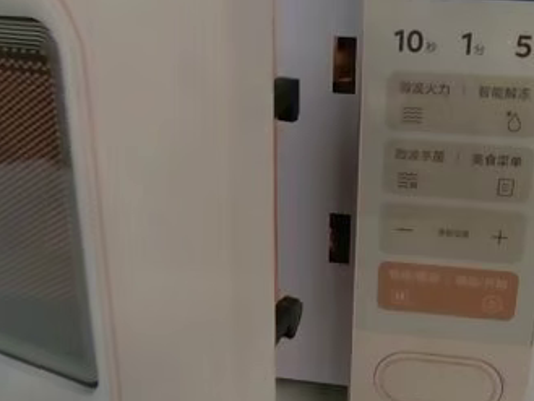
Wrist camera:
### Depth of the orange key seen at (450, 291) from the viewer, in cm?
27.1 centimeters

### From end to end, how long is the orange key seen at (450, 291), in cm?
5.7 centimeters

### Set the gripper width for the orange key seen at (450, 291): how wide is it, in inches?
0.9 inches

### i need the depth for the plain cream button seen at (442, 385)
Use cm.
28.9 centimeters

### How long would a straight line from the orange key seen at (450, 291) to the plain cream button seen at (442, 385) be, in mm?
48 millimeters

